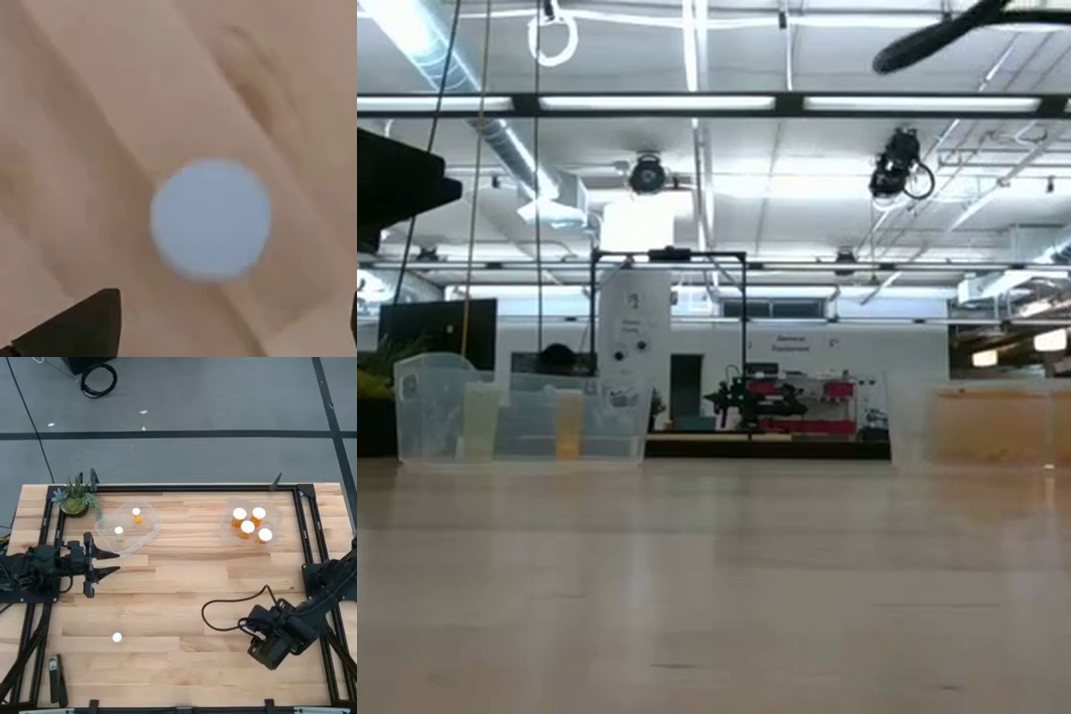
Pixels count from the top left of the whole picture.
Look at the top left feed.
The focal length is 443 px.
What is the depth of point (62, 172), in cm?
15.3
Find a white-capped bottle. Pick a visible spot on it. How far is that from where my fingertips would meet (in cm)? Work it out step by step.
Where the fingertips would meet: at (245, 306), depth ≈ 10.9 cm
White-capped bottle: at (210, 218), depth ≈ 9.3 cm
Ahead = object depth − fingertip depth = 9.3 − 10.9 = -1.6 cm
Right of the fingertips ≈ -0.9 cm
Down from the fingertips ≈ -2.1 cm
Distance = √(ahead² + right² + down²) = √((-1.6)² + (-0.9)² + (-2.1)²) = 2.8 cm
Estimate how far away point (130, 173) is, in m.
0.153
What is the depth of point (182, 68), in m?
0.149
